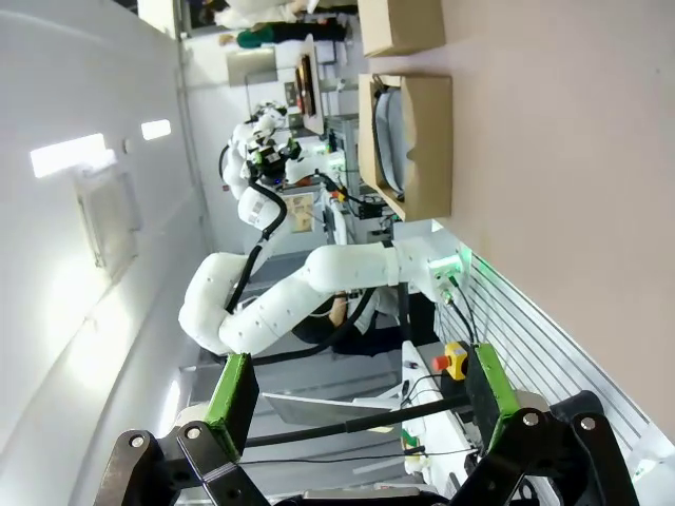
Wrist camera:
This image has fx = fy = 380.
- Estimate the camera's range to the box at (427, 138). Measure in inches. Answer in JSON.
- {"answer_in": 22.6}
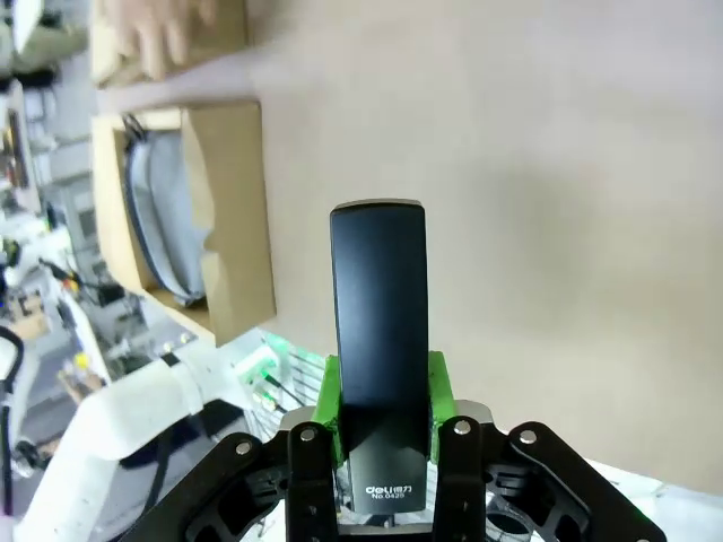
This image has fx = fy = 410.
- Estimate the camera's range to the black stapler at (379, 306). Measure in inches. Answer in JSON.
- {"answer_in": 4.6}
